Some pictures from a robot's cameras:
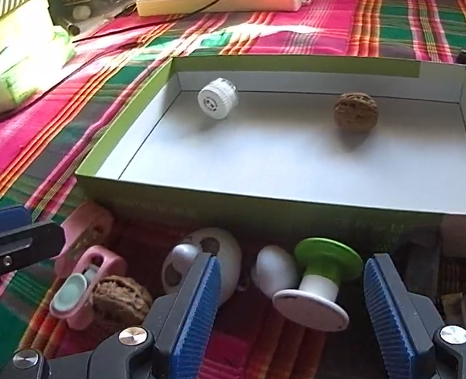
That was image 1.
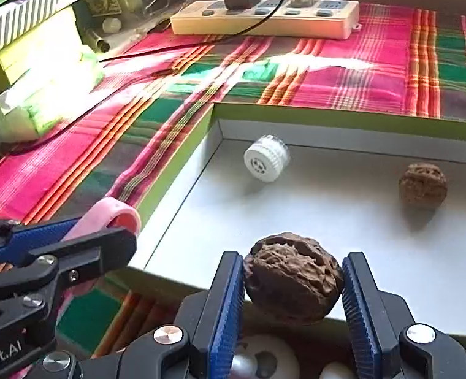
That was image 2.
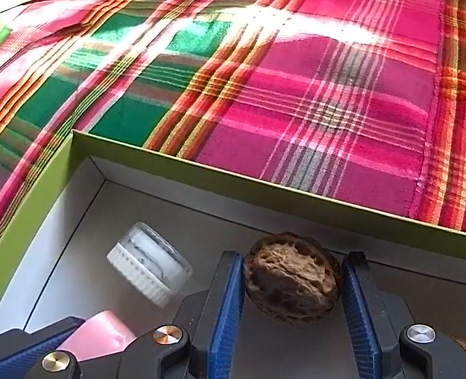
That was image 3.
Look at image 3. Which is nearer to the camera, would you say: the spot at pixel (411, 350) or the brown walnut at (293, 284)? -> The spot at pixel (411, 350)
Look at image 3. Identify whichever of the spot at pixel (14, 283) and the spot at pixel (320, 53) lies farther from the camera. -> The spot at pixel (320, 53)
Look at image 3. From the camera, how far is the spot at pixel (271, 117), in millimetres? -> Around 178 mm
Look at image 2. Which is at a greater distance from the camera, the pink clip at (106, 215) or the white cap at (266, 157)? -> The white cap
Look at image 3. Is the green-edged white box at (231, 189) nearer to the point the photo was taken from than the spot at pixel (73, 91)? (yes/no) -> Yes
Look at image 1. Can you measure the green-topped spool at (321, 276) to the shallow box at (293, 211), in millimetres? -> Around 35 mm
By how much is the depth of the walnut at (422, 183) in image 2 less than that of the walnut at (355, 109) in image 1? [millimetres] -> 35 mm
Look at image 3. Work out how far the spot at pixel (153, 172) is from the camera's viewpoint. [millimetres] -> Around 142 mm
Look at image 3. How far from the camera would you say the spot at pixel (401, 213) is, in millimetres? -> Around 140 mm
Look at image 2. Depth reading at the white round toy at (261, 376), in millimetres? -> Around 147 mm
